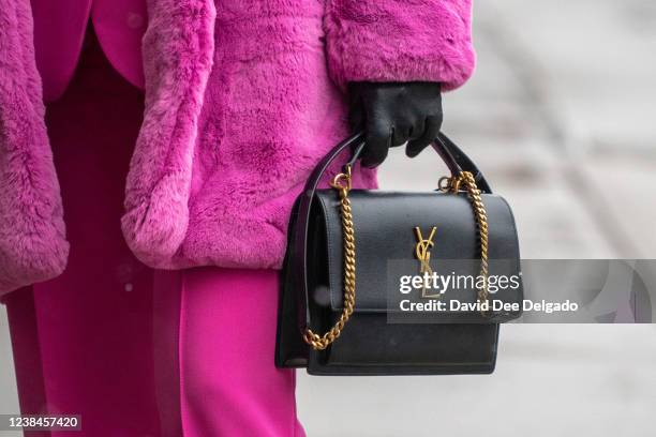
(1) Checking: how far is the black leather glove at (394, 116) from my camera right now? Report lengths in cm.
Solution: 165.9 cm
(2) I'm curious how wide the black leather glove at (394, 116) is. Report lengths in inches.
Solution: 3.8 in
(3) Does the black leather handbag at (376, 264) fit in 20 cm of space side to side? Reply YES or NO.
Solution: NO
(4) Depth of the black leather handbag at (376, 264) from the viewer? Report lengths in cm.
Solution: 167.7 cm
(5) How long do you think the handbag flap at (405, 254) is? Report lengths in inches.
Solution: 8.5 in
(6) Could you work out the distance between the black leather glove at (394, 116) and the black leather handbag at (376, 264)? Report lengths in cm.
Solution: 15.7 cm
